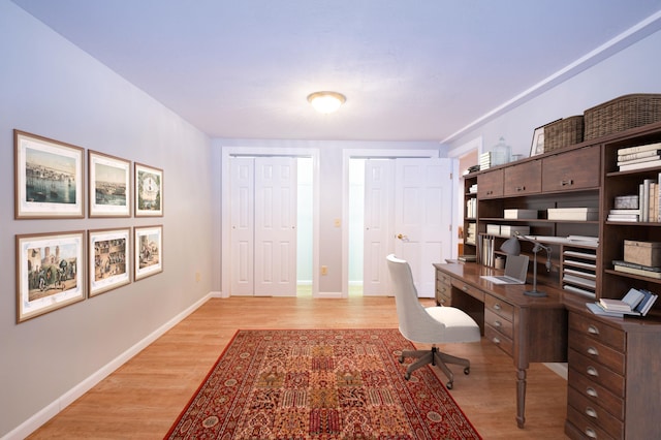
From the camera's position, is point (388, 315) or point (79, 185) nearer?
point (79, 185)

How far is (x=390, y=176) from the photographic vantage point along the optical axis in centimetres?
484

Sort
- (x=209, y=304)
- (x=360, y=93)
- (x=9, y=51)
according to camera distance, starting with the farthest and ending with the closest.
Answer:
(x=209, y=304)
(x=360, y=93)
(x=9, y=51)

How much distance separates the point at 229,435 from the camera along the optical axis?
1830mm

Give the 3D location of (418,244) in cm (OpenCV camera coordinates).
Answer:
(140, 39, 475)

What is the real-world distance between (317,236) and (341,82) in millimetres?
2604

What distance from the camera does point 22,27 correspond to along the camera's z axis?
1776mm

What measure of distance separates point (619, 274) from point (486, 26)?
5.57 ft

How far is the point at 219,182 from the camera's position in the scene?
4754 millimetres

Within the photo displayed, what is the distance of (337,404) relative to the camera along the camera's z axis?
2127mm

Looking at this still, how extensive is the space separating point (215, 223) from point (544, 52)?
446 centimetres

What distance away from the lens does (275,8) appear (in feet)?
5.68

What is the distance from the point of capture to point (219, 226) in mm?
4770

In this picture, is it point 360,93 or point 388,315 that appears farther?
point 388,315

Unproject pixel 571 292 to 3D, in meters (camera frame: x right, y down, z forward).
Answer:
(1.71, 0.52, 2.12)

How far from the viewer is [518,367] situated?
188cm

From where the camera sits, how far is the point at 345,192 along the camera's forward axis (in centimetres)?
480

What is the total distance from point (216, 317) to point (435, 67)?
372 cm

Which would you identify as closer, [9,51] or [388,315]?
[9,51]

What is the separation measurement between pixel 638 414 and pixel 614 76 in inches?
84.8

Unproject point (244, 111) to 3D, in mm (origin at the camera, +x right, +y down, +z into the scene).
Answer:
(-993, -1254, 3438)

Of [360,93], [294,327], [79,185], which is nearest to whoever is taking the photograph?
[79,185]

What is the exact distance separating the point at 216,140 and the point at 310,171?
1.78 meters
